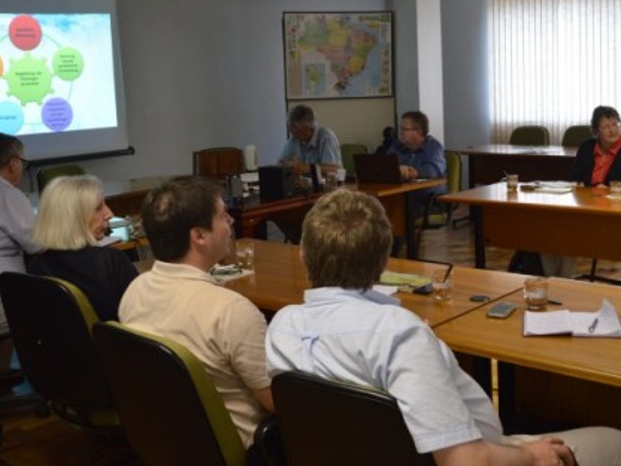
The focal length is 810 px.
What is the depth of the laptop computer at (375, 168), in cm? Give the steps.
Opposite edges: (354, 168), (400, 168)
Physical span ≈ 34.2 cm
Span in the image = 400 - 354 = 46 px
Depth = focal length × physical span / span in the image = 810 × 34.2 / 46 = 602.2 cm
